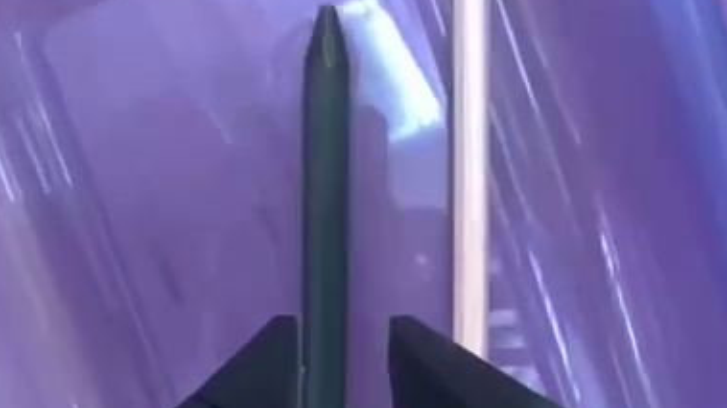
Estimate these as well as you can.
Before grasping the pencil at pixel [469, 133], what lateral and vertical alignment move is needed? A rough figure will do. The offset is 3 cm to the right and 3 cm up.
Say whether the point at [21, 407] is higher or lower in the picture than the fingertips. The point at [21, 407] is lower in the picture.
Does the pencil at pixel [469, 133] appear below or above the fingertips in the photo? The pencil at pixel [469, 133] appears above the fingertips in the photo.
